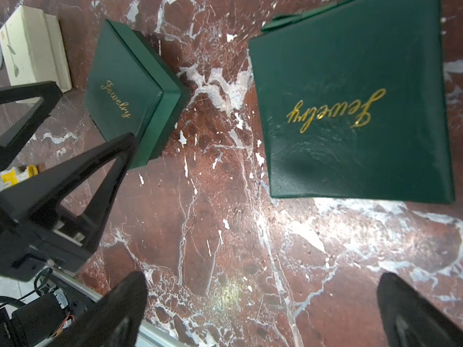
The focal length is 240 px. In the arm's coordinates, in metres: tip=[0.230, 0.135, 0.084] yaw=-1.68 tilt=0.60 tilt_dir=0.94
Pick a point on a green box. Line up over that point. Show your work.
Green box: at (136, 96)
Going straight down, the gripper lands at: (319, 208)
Error right in the picture ≈ -0.139 m
Error up in the picture ≈ 0.070 m
Picture right, in the arm's axes = (cos(yaw), sin(yaw)) = (cos(-1.68), sin(-1.68)) = (-0.109, -0.994)
Picture up, in the arm's axes = (-sin(yaw), cos(yaw)) = (0.994, -0.109)
Move = error right · picture right + error up · picture up = -0.139 · (-0.109, -0.994) + 0.070 · (0.994, -0.109) = (0.085, 0.131) m
Target = tip + move = (0.230, 0.135) + (0.085, 0.131) = (0.315, 0.266) m
Distance to move = √(0.085² + 0.131²) = 0.156 m
Lined up before moving (within 0.02 m)? 0.156 ≥ 0.02, so no
